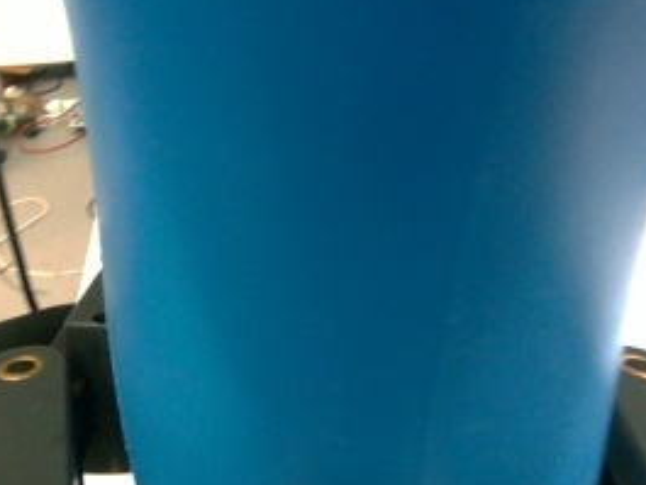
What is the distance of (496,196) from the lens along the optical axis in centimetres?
4.2

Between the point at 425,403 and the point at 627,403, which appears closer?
the point at 425,403

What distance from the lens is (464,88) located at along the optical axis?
3.8 cm

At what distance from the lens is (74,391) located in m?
0.074

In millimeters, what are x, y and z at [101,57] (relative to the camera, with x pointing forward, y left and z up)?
(43, 19, 16)

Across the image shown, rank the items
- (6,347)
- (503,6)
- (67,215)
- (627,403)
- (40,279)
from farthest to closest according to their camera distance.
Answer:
(67,215)
(40,279)
(6,347)
(627,403)
(503,6)

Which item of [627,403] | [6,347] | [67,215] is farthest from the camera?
[67,215]

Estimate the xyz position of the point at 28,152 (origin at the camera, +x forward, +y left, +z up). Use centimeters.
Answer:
(223.9, 133.3, 41.0)

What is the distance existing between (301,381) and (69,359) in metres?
0.047

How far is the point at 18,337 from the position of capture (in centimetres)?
44.3

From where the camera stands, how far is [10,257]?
1.564 metres

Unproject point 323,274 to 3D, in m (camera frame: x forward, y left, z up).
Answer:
(0.044, 0.000, -0.003)

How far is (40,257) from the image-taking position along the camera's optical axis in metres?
1.553

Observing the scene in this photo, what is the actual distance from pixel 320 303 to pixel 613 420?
0.046 meters

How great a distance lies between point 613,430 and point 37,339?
476mm

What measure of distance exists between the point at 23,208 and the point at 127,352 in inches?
81.45

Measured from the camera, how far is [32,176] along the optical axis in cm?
203.4

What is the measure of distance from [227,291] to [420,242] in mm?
17

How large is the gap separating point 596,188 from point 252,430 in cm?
3.7

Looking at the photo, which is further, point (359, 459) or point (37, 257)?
point (37, 257)

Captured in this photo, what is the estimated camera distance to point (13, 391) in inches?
2.58

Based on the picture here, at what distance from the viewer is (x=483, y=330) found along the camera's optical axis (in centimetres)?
4.7

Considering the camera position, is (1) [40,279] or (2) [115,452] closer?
(2) [115,452]
